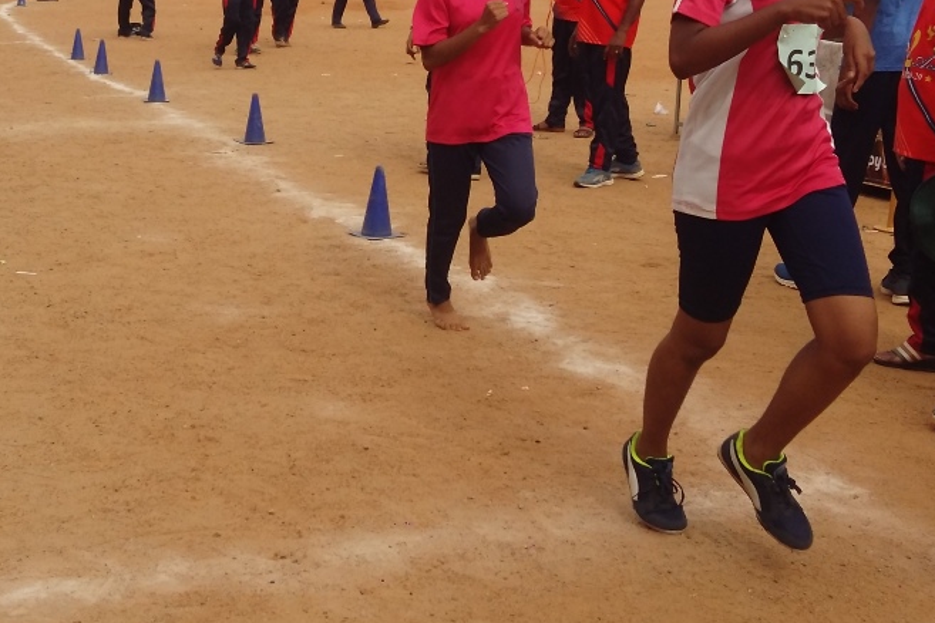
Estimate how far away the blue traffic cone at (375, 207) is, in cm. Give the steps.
Edge pixels: (381, 166), (359, 236)
Physical size ≈ 38.8 cm
Size in the image = √((381 − 359)² + (236 − 166)²) = 73 px
Focal length ≈ 1490 px
Depth = focal length × physical size / size in the image = 1490 × 38.8 / 73 = 791.9 cm
